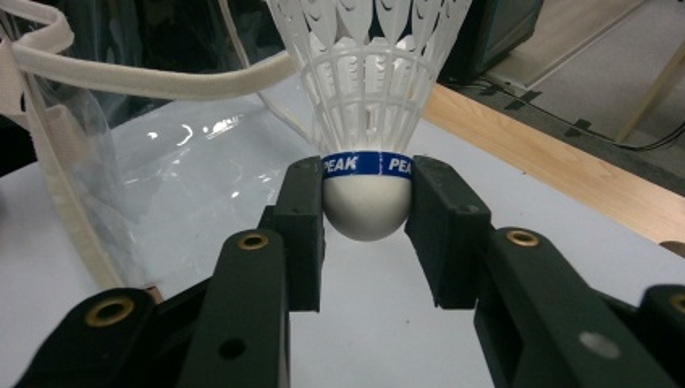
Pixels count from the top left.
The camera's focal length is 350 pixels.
How far does point (571, 62) lie from the point of view of this shot?
a: 384.1 centimetres b: 184.6 centimetres c: 799.0 centimetres d: 1662.2 centimetres
b
depth of point (446, 270)
a: 15.4 centimetres b: 8.1 centimetres
b
how far between point (435, 264) and point (398, 283)
a: 5.3 centimetres b: 10.7 centimetres c: 21.5 centimetres d: 2.7 centimetres
c
Please tell me whether point (435, 264) or point (398, 283) is farther from the camera.
a: point (435, 264) b: point (398, 283)
b
Does point (167, 167) appear deeper in the image than point (304, 275)?
a: No b: Yes
b
Could you tell me how far apart point (543, 37) and point (304, 275) really are?
a: 436.4 centimetres b: 245.8 centimetres
b
Compute the depth of point (543, 37) in camera coordinates.
a: 202.8 centimetres b: 434.4 centimetres c: 94.6 centimetres d: 44.2 centimetres
a
